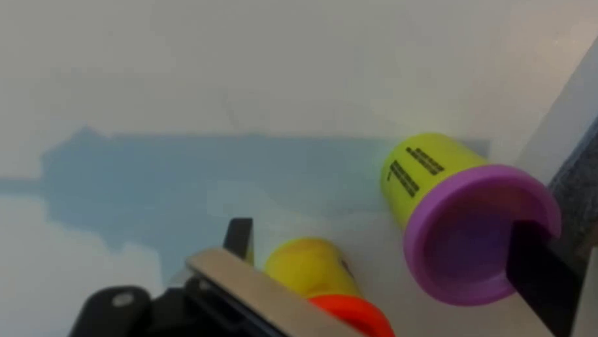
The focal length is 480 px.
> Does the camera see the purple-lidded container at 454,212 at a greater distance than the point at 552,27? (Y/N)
N
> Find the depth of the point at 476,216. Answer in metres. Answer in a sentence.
The point at 476,216 has a depth from the camera of 0.161 m.
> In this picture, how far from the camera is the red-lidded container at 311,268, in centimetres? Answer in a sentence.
Measured from the camera, the red-lidded container at 311,268 is 18.1 cm away.
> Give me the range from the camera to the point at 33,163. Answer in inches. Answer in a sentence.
The z-distance from the camera to the point at 33,163 is 7.0 in.
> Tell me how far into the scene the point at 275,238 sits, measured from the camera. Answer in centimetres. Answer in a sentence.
The range from the camera to the point at 275,238 is 20.5 cm.
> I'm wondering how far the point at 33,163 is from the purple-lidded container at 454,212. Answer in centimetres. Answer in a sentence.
The purple-lidded container at 454,212 and the point at 33,163 sit about 15.2 cm from each other.
